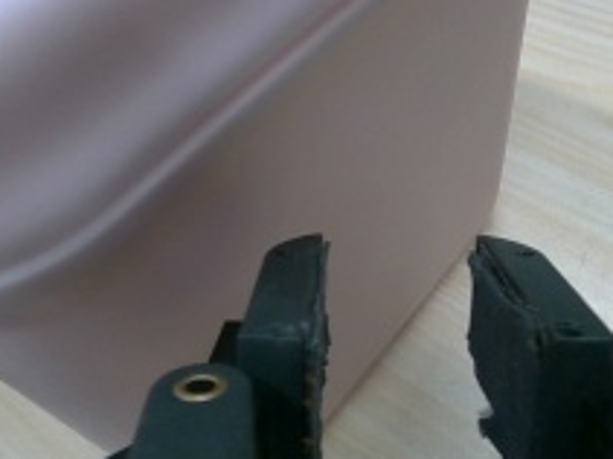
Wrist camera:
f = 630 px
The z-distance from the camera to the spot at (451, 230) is 0.191 m.
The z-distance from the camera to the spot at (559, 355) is 0.070 m.
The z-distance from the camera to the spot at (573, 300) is 0.080 m.
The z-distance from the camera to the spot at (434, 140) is 0.145 m.
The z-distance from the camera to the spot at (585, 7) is 0.285 m.
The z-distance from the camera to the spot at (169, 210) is 0.079 m.
